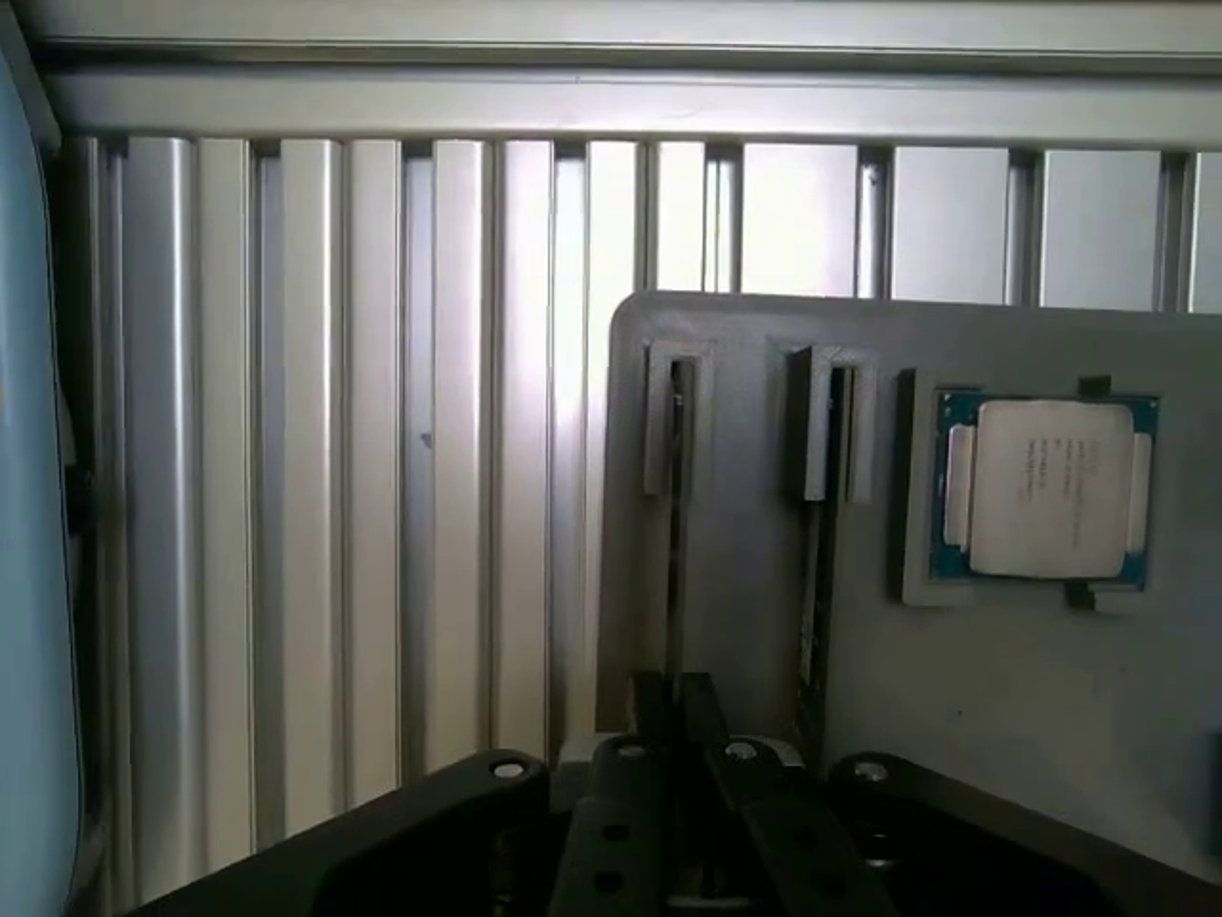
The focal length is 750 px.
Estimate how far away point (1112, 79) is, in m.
0.19
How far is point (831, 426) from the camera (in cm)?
17.1
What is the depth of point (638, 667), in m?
0.19
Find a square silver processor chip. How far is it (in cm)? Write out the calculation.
Location: (1054, 459)
Opposite edges: (1046, 577), (1056, 401)
Apparent span = sqrt((1056 - 1046)**2 + (577 - 401)**2) = 176 px
Physical span ~ 4.1 cm
Distance = focal length * physical span / apparent span = 750 * 4.1 / 176 = 17.5 cm
